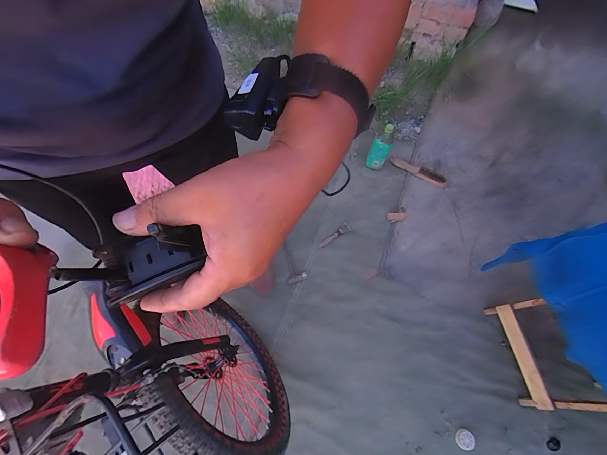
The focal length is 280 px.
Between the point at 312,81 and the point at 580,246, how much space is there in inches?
28.21

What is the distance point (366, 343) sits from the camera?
926 mm

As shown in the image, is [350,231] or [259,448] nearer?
[259,448]

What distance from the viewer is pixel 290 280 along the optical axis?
3.375 ft

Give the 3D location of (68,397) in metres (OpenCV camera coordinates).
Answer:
(-0.303, 0.220, 0.361)

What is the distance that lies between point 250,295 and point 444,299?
0.692 meters

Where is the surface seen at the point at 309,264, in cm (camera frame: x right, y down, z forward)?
(2.2, 14.2, 105.7)

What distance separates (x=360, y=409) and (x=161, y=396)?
2.053 feet

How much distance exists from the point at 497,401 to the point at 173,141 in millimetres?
1105

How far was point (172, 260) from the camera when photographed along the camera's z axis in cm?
20.6

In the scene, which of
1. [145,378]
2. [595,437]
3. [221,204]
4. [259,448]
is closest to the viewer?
[221,204]

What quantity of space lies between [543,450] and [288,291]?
0.857 meters

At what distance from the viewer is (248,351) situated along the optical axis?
2.877ft

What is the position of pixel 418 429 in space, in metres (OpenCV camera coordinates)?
(0.338, 0.593, 0.822)

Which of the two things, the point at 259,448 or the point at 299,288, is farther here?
the point at 299,288

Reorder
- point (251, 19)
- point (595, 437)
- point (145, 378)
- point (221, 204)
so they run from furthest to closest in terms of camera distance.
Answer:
point (251, 19) > point (595, 437) > point (145, 378) > point (221, 204)

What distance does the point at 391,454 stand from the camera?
79.8 centimetres

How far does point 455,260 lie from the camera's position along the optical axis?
1039 millimetres

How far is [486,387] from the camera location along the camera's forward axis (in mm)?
859

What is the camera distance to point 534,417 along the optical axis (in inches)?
32.27

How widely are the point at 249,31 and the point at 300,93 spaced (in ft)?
5.896

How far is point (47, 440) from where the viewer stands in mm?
283
